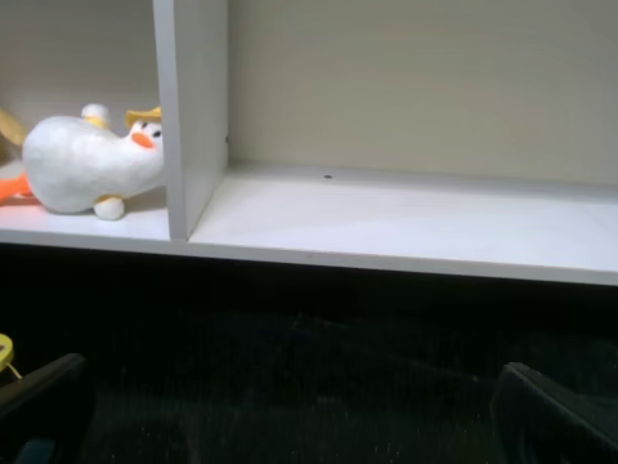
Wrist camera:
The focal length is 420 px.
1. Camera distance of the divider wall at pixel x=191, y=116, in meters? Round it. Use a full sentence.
The divider wall at pixel x=191, y=116 sits 0.30 m from the camera.
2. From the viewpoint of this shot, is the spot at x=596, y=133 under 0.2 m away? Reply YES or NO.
NO
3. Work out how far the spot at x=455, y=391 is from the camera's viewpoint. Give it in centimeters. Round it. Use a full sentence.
Measured from the camera, the spot at x=455, y=391 is 32 cm away.
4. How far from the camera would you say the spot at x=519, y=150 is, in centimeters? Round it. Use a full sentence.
From the lens, the spot at x=519, y=150 is about 47 cm away.
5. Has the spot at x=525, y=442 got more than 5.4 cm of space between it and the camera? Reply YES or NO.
YES
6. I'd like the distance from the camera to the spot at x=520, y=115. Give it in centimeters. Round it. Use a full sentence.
The estimated depth of the spot at x=520, y=115 from the camera is 46 cm.
